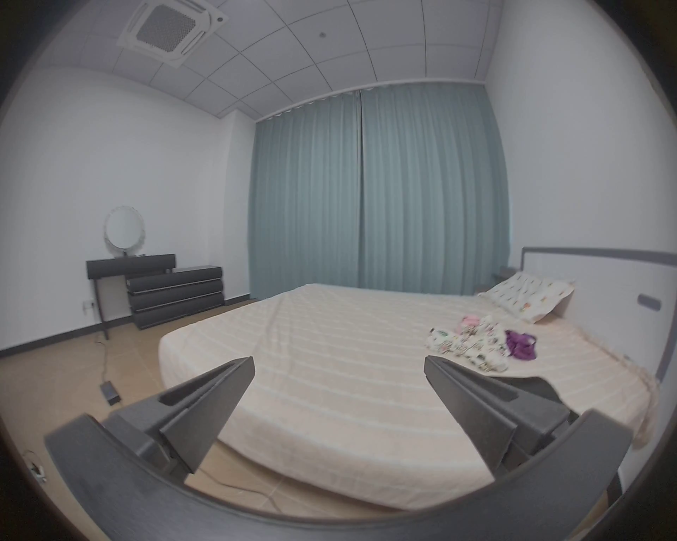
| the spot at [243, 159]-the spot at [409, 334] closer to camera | The spot at [409, 334] |
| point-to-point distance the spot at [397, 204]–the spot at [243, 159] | 2.31 m |
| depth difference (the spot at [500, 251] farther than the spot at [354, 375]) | 1.00 m |
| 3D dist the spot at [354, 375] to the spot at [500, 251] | 1.99 m |
